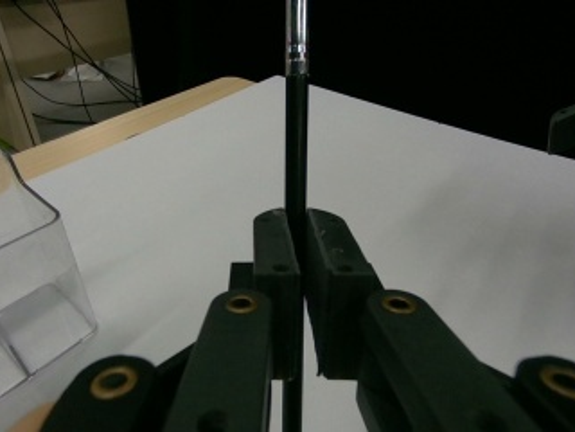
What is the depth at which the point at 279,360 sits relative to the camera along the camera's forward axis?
0.079 meters

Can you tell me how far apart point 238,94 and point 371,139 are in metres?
0.197

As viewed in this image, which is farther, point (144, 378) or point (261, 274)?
point (261, 274)

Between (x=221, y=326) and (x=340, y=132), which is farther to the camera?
(x=340, y=132)

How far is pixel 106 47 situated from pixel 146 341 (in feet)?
5.546

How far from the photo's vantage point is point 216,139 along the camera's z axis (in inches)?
16.74

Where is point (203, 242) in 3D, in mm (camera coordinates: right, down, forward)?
(-64, 20, 293)

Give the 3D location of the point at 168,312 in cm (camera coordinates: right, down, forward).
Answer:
(-7.5, 6.0, 23.8)

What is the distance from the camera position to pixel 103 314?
23.3 cm

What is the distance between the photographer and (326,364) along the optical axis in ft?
0.265

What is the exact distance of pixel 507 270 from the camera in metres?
0.297

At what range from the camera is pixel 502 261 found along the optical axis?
1.001ft

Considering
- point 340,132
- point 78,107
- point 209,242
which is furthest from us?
point 78,107

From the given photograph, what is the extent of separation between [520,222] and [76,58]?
1.662 m

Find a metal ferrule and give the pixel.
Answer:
(295, 35)

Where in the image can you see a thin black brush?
[295, 153]

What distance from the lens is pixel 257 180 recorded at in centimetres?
36.5

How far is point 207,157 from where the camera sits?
392mm

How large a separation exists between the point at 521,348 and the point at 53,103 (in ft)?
7.115
